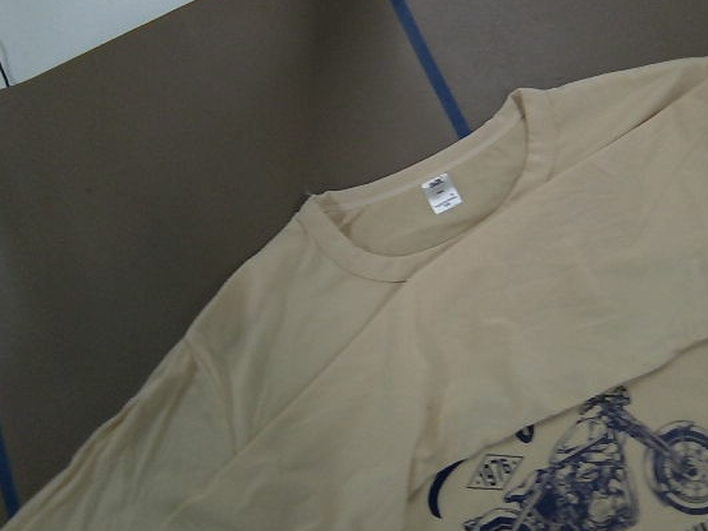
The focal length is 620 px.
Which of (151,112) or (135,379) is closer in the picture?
(135,379)

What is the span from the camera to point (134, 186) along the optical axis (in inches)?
18.64

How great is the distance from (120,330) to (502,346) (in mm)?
273

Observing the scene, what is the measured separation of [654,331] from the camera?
0.404 metres

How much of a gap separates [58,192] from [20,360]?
0.427 feet

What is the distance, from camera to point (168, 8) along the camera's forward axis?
611 millimetres

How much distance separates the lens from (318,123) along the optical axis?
0.463 m

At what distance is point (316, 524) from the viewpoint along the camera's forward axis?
1.345 ft

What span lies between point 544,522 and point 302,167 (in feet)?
0.953

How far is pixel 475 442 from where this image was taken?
0.407m

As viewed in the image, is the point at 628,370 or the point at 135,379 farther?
the point at 135,379

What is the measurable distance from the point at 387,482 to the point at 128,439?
0.183 m

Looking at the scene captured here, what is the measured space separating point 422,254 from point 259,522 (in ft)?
0.691

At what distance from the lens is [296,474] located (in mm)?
418

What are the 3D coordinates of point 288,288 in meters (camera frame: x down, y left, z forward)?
(0.017, 0.047, 0.442)

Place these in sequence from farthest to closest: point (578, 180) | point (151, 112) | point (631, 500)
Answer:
1. point (151, 112)
2. point (578, 180)
3. point (631, 500)

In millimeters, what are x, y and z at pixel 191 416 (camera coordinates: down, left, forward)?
(106, 113, 434)

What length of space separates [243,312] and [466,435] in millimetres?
175

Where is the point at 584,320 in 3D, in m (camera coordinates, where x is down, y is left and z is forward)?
(0.037, -0.153, 0.412)

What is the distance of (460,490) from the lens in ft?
1.321

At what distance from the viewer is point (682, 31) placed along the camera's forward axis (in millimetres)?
438

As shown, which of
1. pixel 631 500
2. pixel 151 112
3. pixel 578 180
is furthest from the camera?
pixel 151 112
